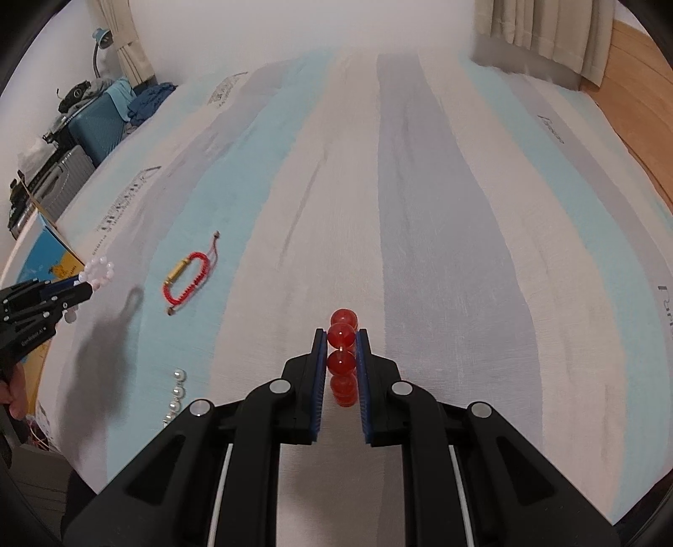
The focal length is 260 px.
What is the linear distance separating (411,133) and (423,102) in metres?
0.180

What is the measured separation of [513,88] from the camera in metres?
0.560

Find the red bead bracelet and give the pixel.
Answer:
(343, 358)

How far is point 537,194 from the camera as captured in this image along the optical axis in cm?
30.3

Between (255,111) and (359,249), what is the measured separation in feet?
1.726

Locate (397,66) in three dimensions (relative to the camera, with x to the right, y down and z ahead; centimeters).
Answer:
(17.5, -67.4, 62.7)

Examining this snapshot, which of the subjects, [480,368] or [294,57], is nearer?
[480,368]

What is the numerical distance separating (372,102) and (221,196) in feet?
1.329

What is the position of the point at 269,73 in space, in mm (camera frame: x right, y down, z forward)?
(-259, -707, 682)

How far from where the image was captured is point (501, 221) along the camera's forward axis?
0.274m

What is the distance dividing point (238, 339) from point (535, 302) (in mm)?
295

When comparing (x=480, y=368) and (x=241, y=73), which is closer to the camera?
(x=480, y=368)

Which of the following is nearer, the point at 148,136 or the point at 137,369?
the point at 137,369

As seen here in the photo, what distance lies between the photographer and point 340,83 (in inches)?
22.72

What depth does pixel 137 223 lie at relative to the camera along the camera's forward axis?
33.2 centimetres

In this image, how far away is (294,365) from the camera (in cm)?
9.1

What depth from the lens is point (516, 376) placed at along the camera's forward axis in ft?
0.583

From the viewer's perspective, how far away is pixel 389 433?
6.2 cm
